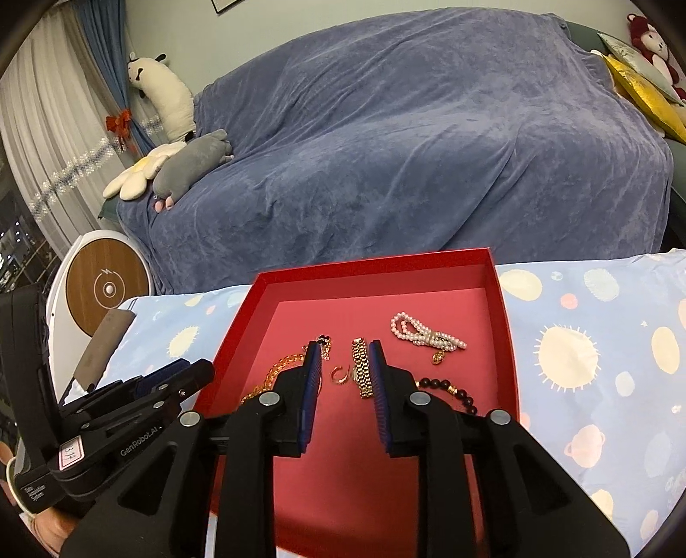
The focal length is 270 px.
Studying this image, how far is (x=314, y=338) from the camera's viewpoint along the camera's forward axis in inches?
10.27

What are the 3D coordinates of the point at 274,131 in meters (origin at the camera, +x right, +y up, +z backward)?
(-0.294, 0.635, -0.999)

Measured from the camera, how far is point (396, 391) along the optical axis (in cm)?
8.6

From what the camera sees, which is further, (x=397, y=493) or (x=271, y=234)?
(x=271, y=234)

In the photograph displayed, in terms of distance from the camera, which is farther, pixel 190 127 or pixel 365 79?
pixel 190 127

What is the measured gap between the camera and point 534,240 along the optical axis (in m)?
0.56

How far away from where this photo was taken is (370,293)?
0.27 m

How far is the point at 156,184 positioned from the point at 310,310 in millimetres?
1091

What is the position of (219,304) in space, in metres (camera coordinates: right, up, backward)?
(-0.179, -0.036, -0.356)

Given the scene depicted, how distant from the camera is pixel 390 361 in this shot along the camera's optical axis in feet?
0.71

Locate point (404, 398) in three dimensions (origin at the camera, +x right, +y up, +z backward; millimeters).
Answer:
(21, -40, -81)

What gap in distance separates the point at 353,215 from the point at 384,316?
1.585ft

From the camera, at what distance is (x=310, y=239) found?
0.77 metres

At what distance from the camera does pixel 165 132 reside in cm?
132.8

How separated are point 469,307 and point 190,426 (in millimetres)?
230

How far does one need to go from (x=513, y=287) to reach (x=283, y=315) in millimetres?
251

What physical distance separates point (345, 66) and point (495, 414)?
3.718 ft

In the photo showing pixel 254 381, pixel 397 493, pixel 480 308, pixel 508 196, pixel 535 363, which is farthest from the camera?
pixel 508 196

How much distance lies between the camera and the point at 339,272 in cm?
26.3

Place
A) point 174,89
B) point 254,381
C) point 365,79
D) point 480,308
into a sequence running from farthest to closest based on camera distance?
point 174,89 > point 365,79 > point 254,381 > point 480,308

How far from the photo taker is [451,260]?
221 millimetres

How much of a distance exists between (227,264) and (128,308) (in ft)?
1.56

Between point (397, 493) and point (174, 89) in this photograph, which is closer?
point (397, 493)
